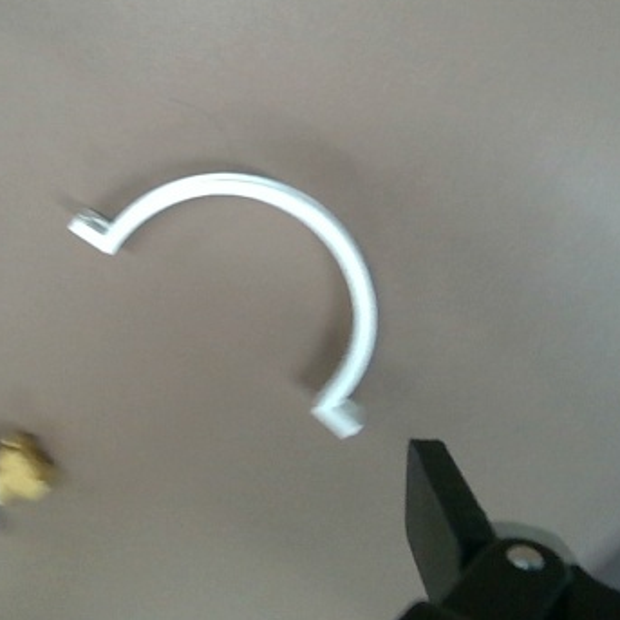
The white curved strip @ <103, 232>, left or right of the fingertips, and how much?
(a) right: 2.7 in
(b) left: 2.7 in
b

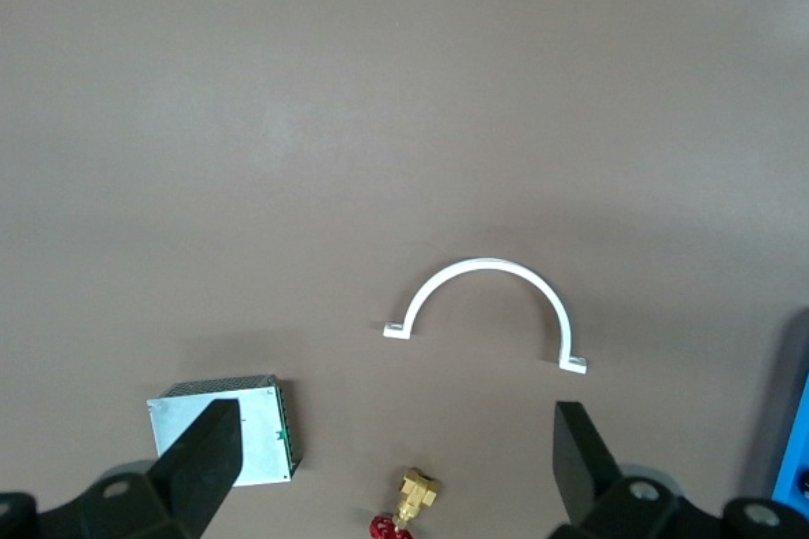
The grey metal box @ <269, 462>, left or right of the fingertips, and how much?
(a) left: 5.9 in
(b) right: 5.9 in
a

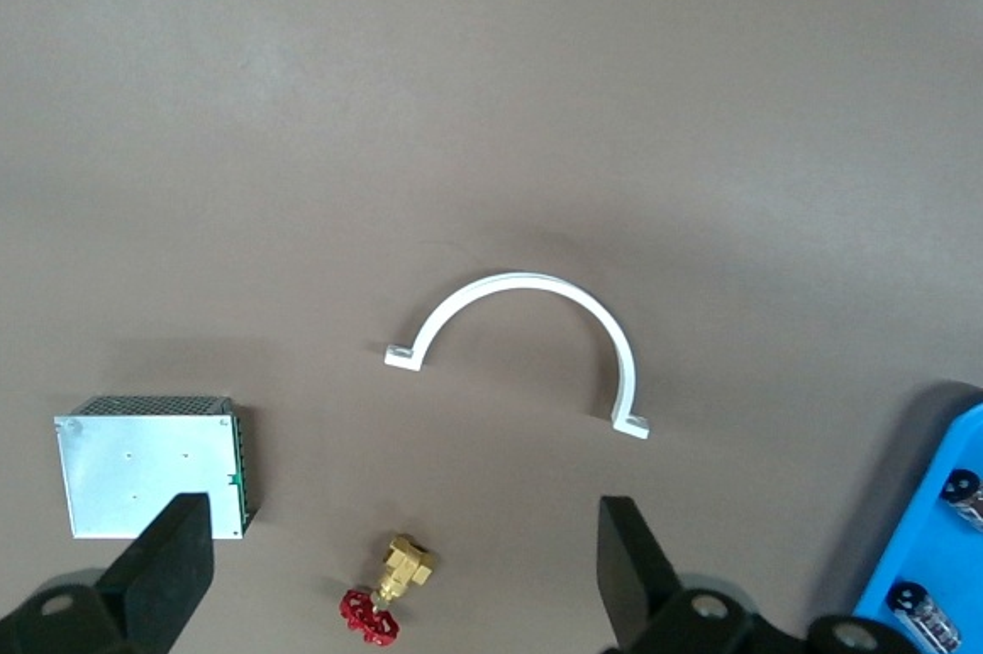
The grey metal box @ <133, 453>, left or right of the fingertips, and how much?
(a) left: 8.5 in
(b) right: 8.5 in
a

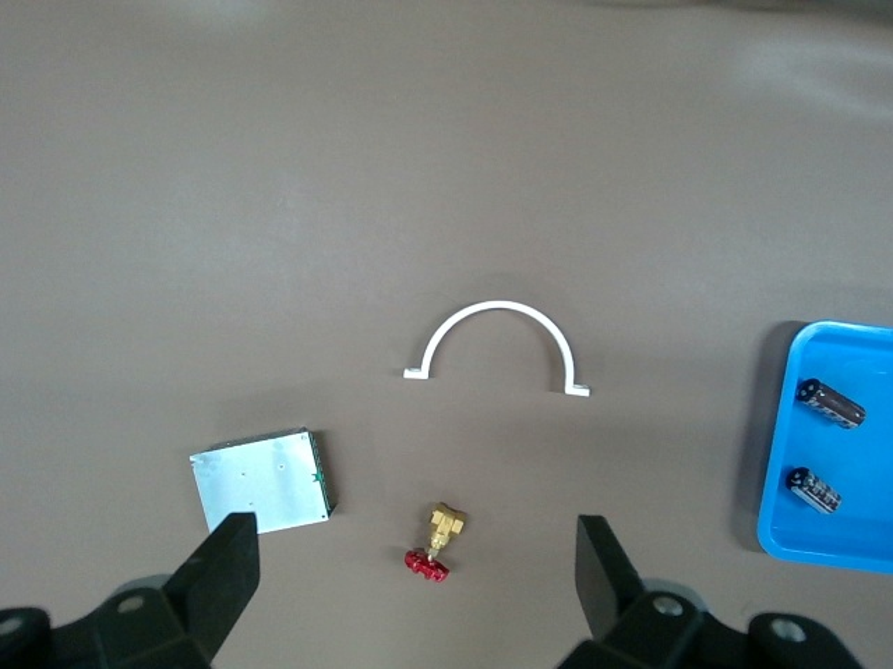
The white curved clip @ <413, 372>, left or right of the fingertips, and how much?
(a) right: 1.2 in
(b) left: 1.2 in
b

